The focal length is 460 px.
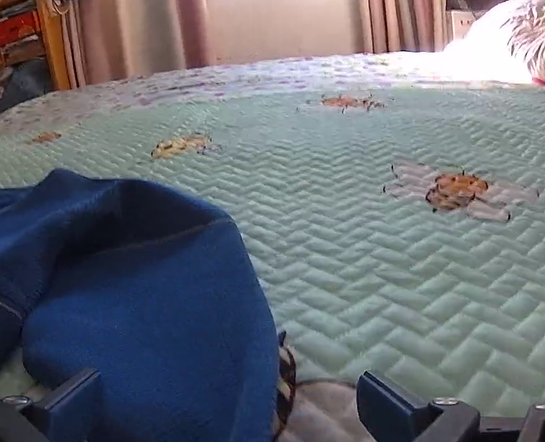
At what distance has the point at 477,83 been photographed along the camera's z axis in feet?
2.998

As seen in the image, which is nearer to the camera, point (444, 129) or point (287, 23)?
point (444, 129)

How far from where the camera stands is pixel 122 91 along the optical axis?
4.487 feet

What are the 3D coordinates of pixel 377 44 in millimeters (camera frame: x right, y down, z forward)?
(570, -950, 2322)

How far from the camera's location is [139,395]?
157mm

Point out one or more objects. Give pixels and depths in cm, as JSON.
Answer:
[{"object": "sleeve", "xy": [170, 358], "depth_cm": 18.1}, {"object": "wide bed", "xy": [448, 259], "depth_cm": 27.8}]

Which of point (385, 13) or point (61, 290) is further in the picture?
point (385, 13)

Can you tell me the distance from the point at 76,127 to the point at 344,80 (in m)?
0.625

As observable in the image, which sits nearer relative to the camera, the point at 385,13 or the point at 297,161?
the point at 297,161

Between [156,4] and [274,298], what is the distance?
2.437 m

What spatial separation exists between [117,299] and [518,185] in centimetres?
35.0

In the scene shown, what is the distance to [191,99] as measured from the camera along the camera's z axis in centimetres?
98.7

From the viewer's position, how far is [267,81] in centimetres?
114.1

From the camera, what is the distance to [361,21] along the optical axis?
7.610ft

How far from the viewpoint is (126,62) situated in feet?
7.514

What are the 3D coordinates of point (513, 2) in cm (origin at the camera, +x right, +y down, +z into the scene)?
(80.1, -73.3, 125.6)

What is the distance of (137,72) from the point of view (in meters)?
2.337
